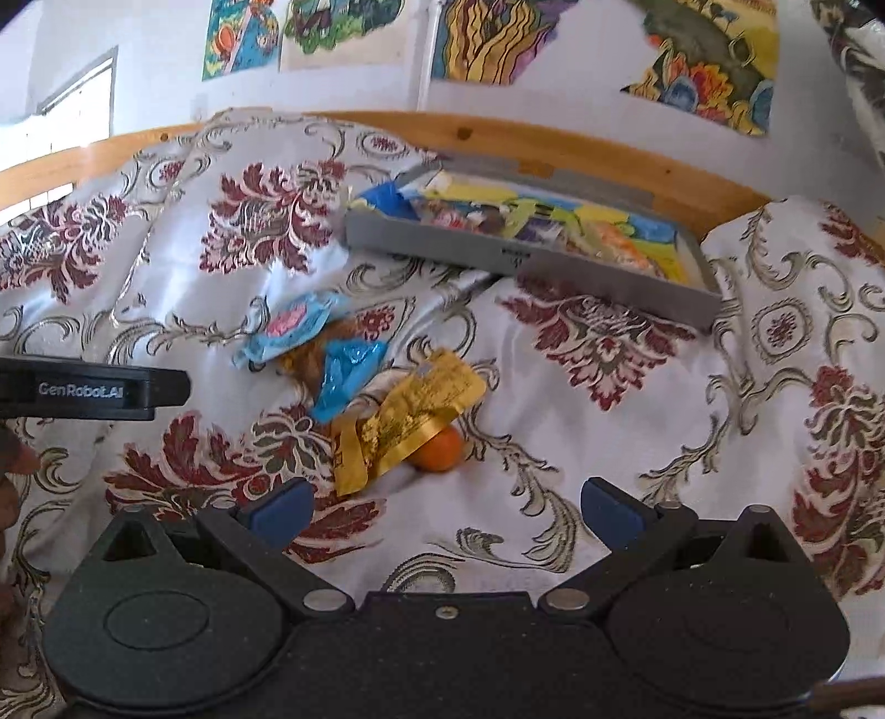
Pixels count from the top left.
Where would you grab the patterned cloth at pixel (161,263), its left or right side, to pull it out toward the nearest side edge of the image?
left
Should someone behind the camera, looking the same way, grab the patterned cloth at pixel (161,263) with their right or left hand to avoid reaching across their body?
left
